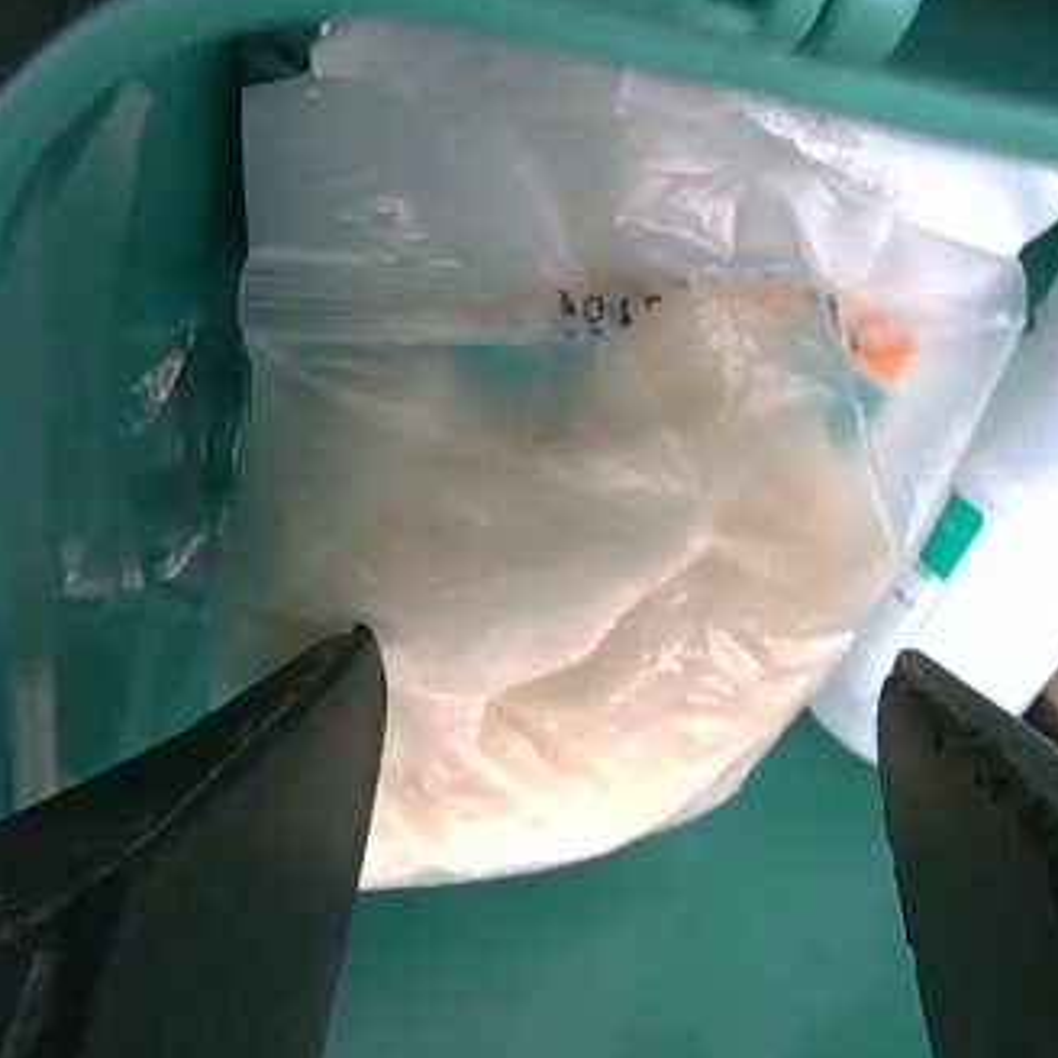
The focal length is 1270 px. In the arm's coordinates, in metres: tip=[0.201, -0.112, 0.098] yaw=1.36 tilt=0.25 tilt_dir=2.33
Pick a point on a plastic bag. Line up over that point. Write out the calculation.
Plastic bag: at (620, 385)
Where the gripper would land: (618, 640)
Error right in the picture ≈ 0.002 m
Error up in the picture ≈ 0.030 m
Picture right, in the arm's axes = (cos(yaw), sin(yaw)) = (cos(1.36), sin(1.36)) = (0.209, 0.978)
Picture up, in the arm's axes = (-sin(yaw), cos(yaw)) = (-0.978, 0.209)
Move = error right × picture right + error up × picture up = 0.002 × (0.209, 0.978) + 0.030 × (-0.978, 0.209) = (-0.029, 0.008) m
New position = tip + move = (0.201, -0.112) + (-0.029, 0.008) = (0.172, -0.104) m
Length of the move = √((-0.029)² + 0.008²) = 0.030 m
Lined up to begin with (within 0.02 m)? 0.030 ≥ 0.02, so no
